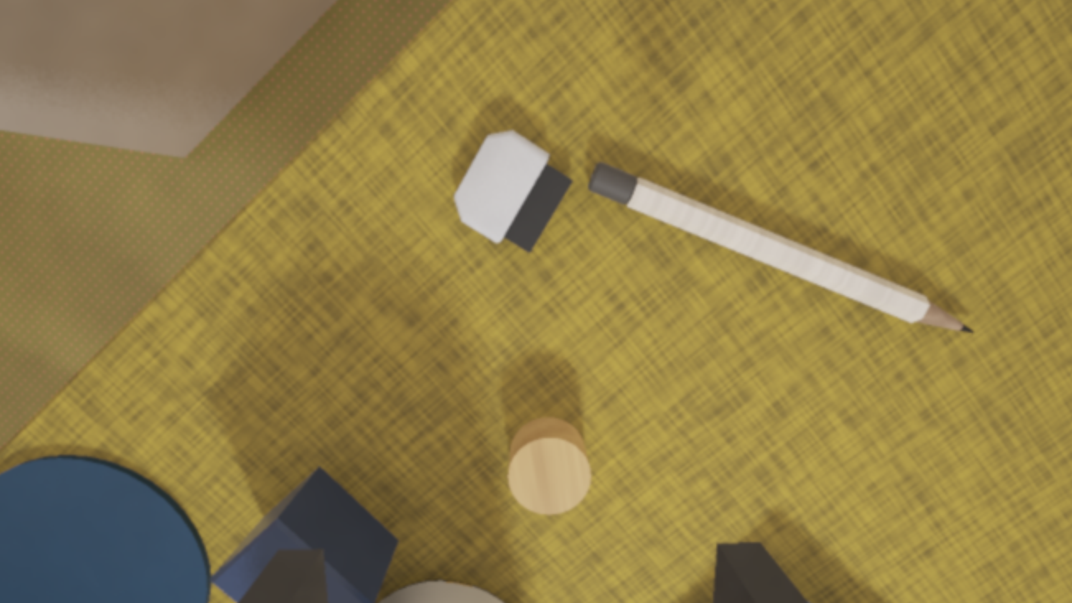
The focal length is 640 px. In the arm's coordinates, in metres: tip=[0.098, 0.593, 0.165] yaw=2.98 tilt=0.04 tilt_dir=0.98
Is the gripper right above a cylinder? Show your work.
Cylinder: pixel (549, 467)
Spot straight below the gripper: (523, 464)
Offset right in the picture ≈ 0.009 m
Offset up in the picture ≈ -0.001 m
Picture right, in the arm's axes = (cos(yaw), sin(yaw)) = (cos(2.98), sin(2.98)) = (-0.987, 0.161)
Picture up, in the arm's axes = (-sin(yaw), cos(yaw)) = (-0.161, -0.987)
Move = offset right × picture right + offset up × picture up = 0.009 × (-0.987, 0.161) + (-0.001) × (-0.161, -0.987) = (-0.009, 0.002) m
Target = tip + move = (0.098, 0.593) + (-0.009, 0.002) = (0.089, 0.595) m
Length of the move = √((-0.009)² + 0.002²) = 0.009 m
Lined up (within 0.02 m)? 0.009 < 0.02, so yes
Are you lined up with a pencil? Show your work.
Pencil: pixel (768, 247)
Spot straight below the gripper: (523, 464)
Offset right in the picture ≈ 0.085 m
Offset up in the picture ≈ 0.074 m
Picture right, in the arm's axes = (cos(yaw), sin(yaw)) = (cos(2.98), sin(2.98)) = (-0.987, 0.161)
Picture up, in the arm's axes = (-sin(yaw), cos(yaw)) = (-0.161, -0.987)
Move = offset right × picture right + offset up × picture up = 0.085 × (-0.987, 0.161) + 0.074 × (-0.161, -0.987) = (-0.096, -0.059) m
Target = tip + move = (0.098, 0.593) + (-0.096, -0.059) = (0.002, 0.534) m
Length of the move = √((-0.096)² + (-0.059)²) = 0.113 m
Lined up (within 0.02 m)? 0.113 ≥ 0.02, so no
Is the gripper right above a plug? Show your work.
Plug: pixel (511, 190)
Spot straight below the gripper: (523, 464)
Offset right in the picture ≈ -0.003 m
Offset up in the picture ≈ 0.094 m
Picture right, in the arm's axes = (cos(yaw), sin(yaw)) = (cos(2.98), sin(2.98)) = (-0.987, 0.161)
Picture up, in the arm's axes = (-sin(yaw), cos(yaw)) = (-0.161, -0.987)
Move = offset right × picture right + offset up × picture up = -0.003 × (-0.987, 0.161) + 0.094 × (-0.161, -0.987) = (-0.012, -0.093) m
Target = tip + move = (0.098, 0.593) + (-0.012, -0.093) = (0.086, 0.500) m
Length of the move = √((-0.012)² + (-0.093)²) = 0.094 m
Lined up (within 0.02 m)? 0.094 ≥ 0.02, so no
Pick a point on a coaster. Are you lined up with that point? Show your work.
Coaster: pixel (84, 564)
Spot straight below the gripper: (523, 464)
Offset right in the picture ≈ -0.178 m
Offset up in the picture ≈ -0.048 m
Picture right, in the arm's axes = (cos(yaw), sin(yaw)) = (cos(2.98), sin(2.98)) = (-0.987, 0.161)
Picture up, in the arm's axes = (-sin(yaw), cos(yaw)) = (-0.161, -0.987)
Move = offset right × picture right + offset up × picture up = -0.178 × (-0.987, 0.161) + (-0.048) × (-0.161, -0.987) = (0.183, 0.019) m
Target = tip + move = (0.098, 0.593) + (0.183, 0.019) = (0.281, 0.612) m
Length of the move = √(0.183² + 0.019²) = 0.184 m
Lined up (within 0.02 m)? 0.184 ≥ 0.02, so no
